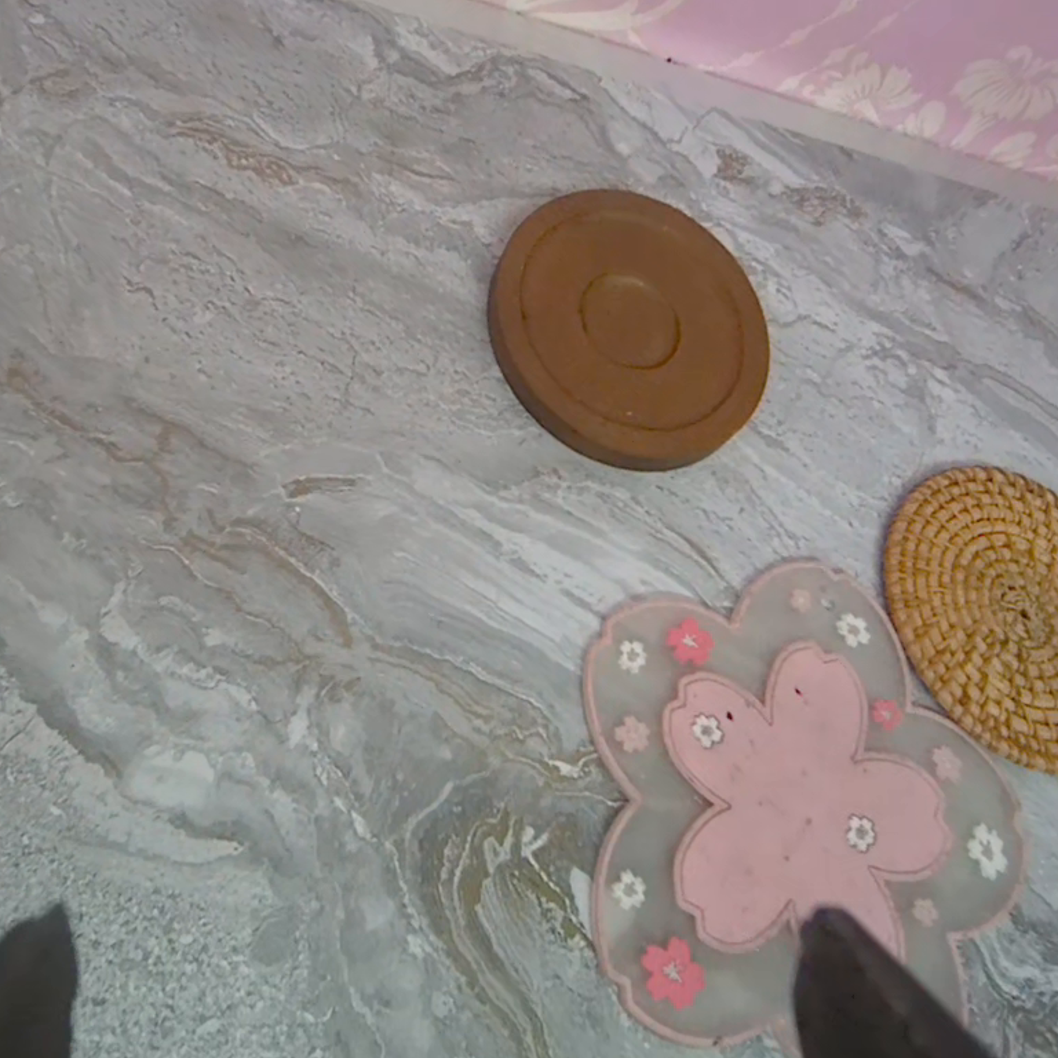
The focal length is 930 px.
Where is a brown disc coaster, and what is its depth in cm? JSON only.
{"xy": [624, 299], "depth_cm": 35.7}
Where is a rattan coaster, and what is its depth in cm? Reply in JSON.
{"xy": [1010, 587], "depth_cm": 34.4}
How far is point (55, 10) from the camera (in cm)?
35.9
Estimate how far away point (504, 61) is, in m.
0.401
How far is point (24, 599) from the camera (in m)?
0.269
